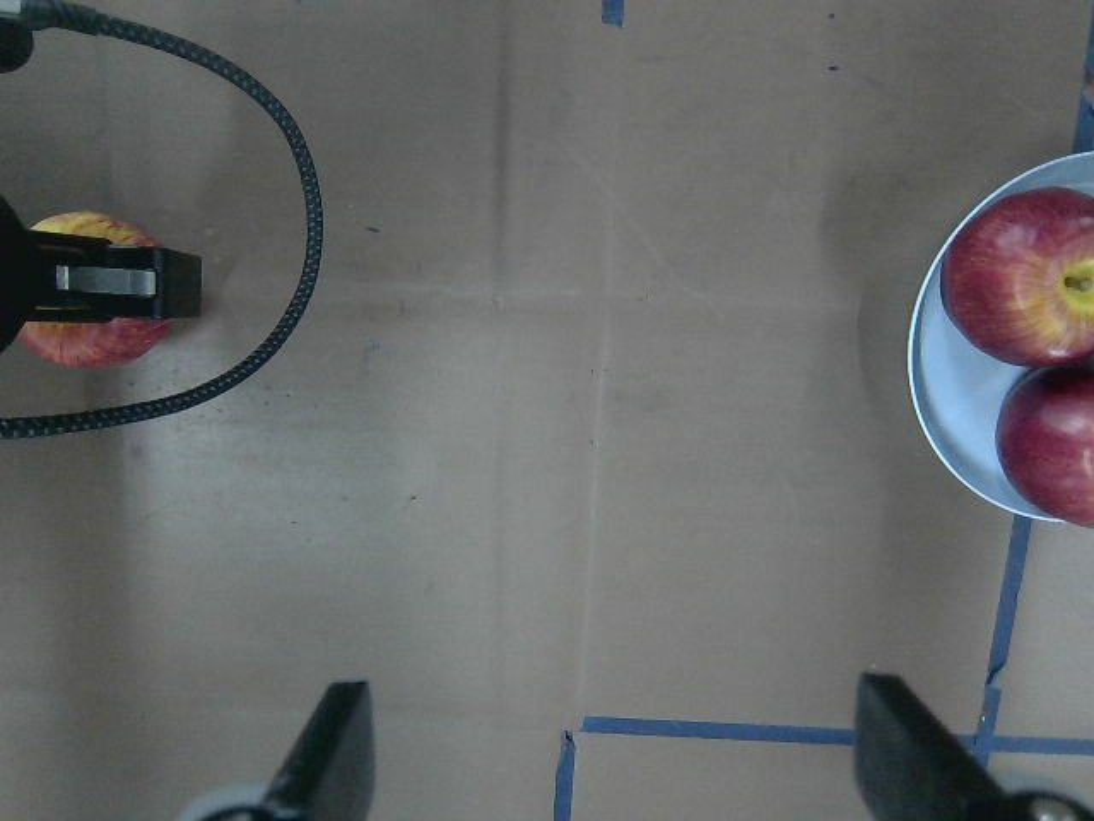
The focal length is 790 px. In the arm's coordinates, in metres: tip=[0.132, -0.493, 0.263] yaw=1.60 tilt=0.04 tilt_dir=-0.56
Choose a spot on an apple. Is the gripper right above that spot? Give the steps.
Apple: at (1019, 260)
Going straight down, the gripper lands at: (585, 458)
Error right in the image ≈ 0.184 m
Error up in the image ≈ 0.096 m
Image right, in the arm's axes = (cos(yaw), sin(yaw)) = (cos(1.60), sin(1.60)) = (-0.029, 1.000)
Image up, in the arm's axes = (-sin(yaw), cos(yaw)) = (-1.000, -0.029)
Move = error right × image right + error up × image up = 0.184 × (-0.029, 1.000) + 0.096 × (-1.000, -0.029) = (-0.101, 0.181) m
Goal = tip + move = (0.132, -0.493) + (-0.101, 0.181) = (0.031, -0.312) m
Distance to move = √((-0.101)² + 0.181²) = 0.207 m
Lined up (within 0.02 m)? 0.207 ≥ 0.02, so no
